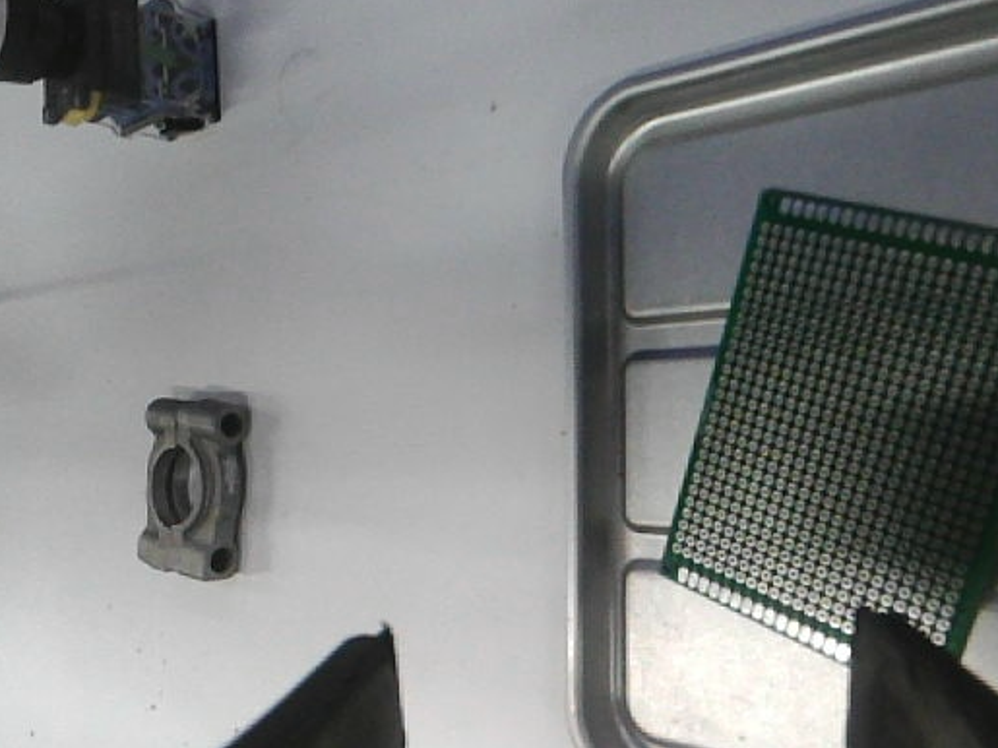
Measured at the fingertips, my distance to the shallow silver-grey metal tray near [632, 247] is 11 cm.
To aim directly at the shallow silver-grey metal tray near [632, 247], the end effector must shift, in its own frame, up.
